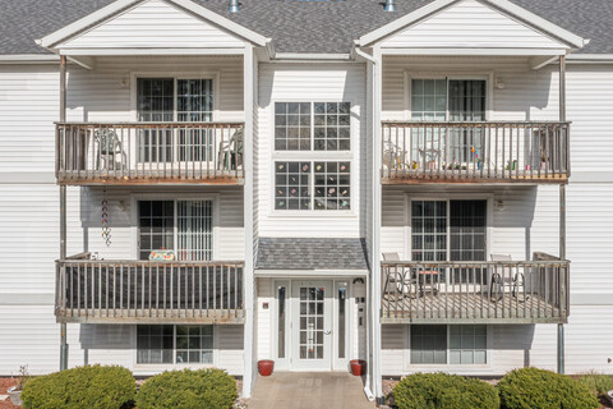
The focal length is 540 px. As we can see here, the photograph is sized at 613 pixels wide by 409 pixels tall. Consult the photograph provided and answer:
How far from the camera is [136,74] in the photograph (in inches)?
505

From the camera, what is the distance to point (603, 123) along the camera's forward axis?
503 inches

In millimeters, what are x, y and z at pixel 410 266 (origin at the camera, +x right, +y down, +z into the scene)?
(2228, 1324, 11517)

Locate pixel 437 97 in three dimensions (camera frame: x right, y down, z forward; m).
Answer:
(3.18, -2.59, 12.97)

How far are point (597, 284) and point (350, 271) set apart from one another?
6.02m

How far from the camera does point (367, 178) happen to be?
502 inches

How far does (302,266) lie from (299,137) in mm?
3192

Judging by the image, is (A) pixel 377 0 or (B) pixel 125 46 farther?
(A) pixel 377 0

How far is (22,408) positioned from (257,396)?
4.81 meters

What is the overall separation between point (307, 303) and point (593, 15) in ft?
36.2

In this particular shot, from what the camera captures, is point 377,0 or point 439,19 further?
point 377,0

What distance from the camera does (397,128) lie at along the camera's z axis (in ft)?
38.2

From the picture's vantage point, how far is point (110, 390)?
10511mm

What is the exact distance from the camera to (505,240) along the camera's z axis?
12990 mm

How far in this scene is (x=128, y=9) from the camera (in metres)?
11.5

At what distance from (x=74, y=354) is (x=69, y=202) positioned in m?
3.64

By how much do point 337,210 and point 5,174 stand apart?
7.97m

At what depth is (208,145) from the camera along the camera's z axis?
1176 centimetres

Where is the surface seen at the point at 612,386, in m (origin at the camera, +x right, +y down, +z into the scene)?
(6.68, 3.97, 11.83)

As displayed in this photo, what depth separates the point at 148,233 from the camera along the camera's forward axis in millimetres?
12998
